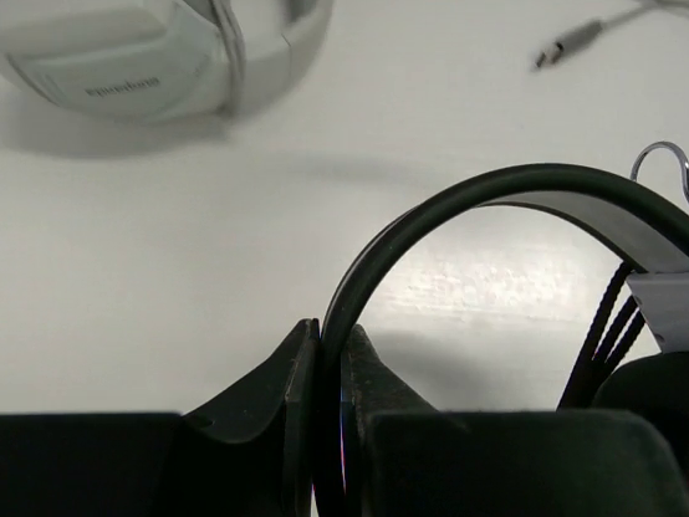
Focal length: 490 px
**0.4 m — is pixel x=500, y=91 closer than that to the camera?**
yes

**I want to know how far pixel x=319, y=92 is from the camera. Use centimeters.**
It's roughly 31.1 cm from the lens.

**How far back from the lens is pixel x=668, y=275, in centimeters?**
Its depth is about 14.9 cm.

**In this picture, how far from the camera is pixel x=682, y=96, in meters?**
It's 0.324 m away.

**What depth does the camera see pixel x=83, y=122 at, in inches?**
The camera is 11.7 in from pixel x=83, y=122.

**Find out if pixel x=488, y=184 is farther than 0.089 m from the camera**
yes

